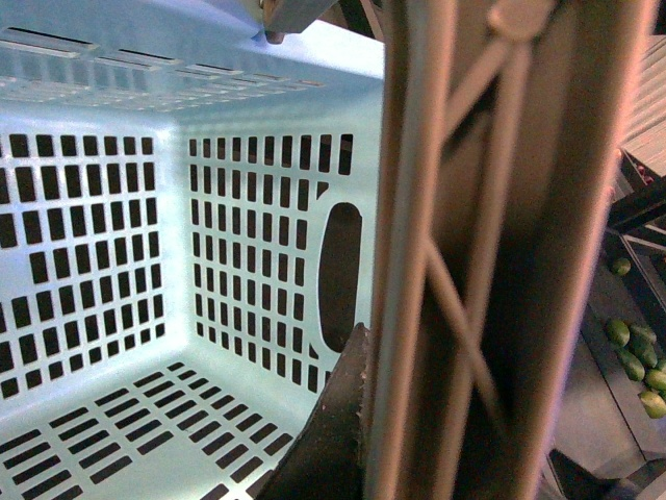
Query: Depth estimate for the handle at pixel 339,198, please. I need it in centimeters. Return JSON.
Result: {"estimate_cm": 25.2}
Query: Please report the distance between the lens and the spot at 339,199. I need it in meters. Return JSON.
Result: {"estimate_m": 0.252}
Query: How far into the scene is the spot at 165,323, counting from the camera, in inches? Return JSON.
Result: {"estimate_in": 13.9}
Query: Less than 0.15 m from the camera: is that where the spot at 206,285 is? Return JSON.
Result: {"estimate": false}
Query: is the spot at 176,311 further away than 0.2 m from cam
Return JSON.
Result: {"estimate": true}
